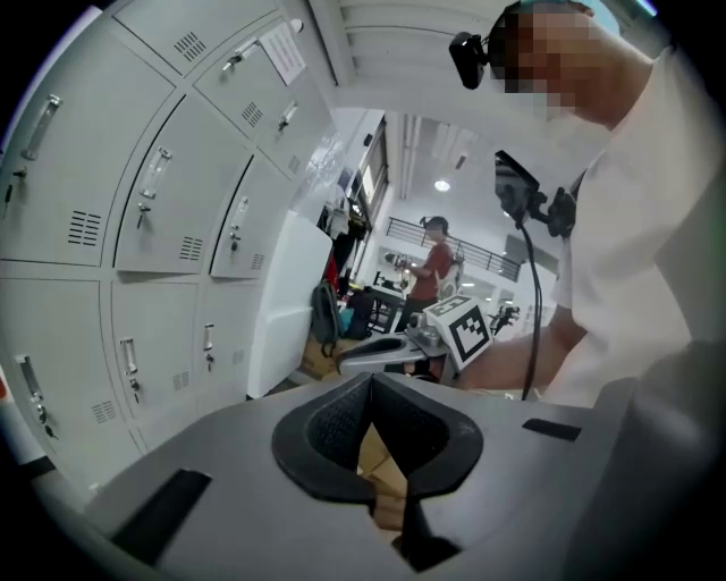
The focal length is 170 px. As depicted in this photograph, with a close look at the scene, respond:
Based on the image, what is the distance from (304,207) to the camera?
933 mm

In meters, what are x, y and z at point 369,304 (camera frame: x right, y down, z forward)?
(0.015, 0.120, 1.420)

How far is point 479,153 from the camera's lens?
10.915 feet

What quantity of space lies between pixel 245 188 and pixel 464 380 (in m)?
0.752

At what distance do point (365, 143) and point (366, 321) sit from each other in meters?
2.562

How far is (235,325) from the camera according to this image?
0.605 metres

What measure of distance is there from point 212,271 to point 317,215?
83.7cm

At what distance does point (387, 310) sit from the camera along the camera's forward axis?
166.5cm

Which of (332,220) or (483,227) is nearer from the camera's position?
(332,220)

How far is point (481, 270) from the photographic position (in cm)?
587.7

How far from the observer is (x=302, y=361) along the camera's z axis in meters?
1.270

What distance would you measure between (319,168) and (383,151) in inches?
194.61

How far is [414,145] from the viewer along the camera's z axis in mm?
3952

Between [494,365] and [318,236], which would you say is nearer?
[494,365]

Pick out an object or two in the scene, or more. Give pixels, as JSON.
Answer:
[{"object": "lockers", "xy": [170, 204]}]

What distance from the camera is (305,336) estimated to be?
1213mm

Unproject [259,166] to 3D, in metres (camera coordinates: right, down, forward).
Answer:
(-0.375, -0.431, 0.460)
